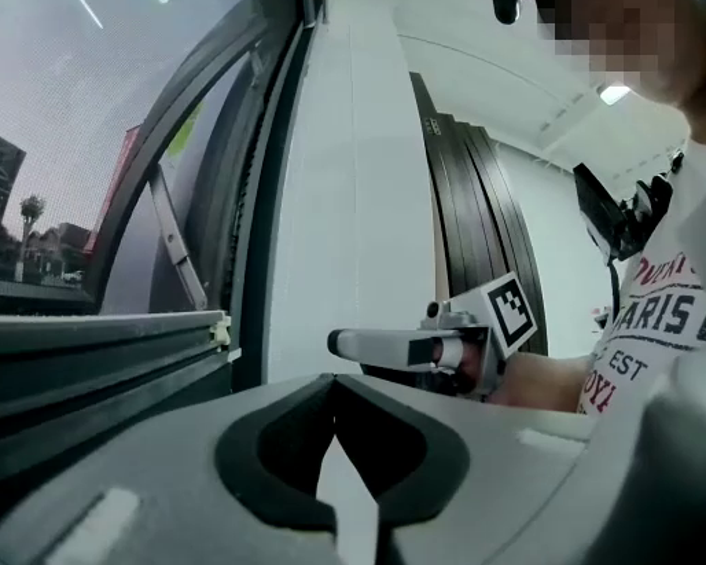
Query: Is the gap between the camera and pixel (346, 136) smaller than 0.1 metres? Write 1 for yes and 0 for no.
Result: 0
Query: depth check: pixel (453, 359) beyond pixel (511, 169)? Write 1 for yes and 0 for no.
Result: 0
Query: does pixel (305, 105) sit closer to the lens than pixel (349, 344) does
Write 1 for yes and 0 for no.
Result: 0
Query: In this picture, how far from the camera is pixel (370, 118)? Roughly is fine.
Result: 0.34 metres.
